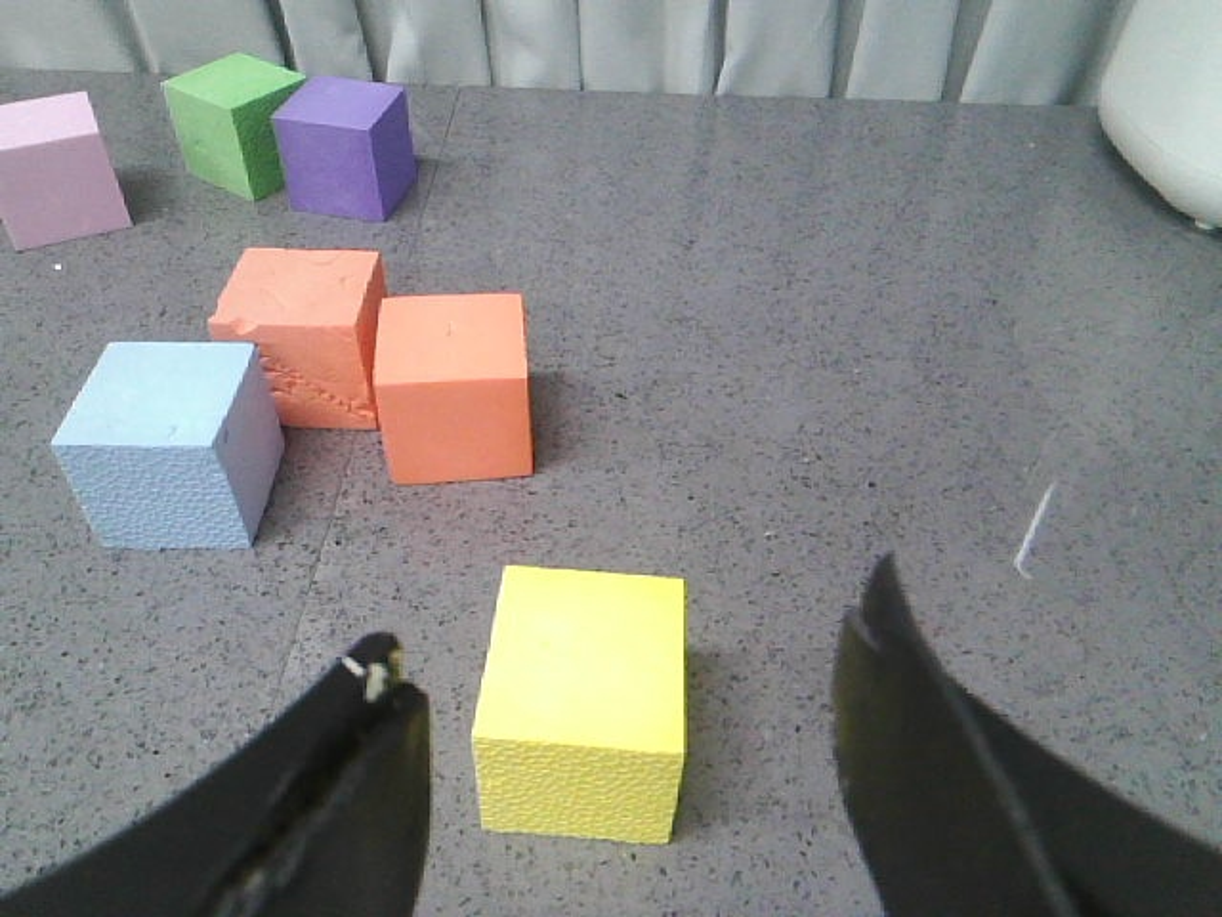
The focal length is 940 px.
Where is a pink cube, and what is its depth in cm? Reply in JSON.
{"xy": [62, 191], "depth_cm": 53.0}
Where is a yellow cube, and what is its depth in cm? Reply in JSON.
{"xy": [579, 736], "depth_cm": 26.4}
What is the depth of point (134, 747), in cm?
32.3
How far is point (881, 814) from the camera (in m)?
0.099
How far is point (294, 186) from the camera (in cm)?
57.0
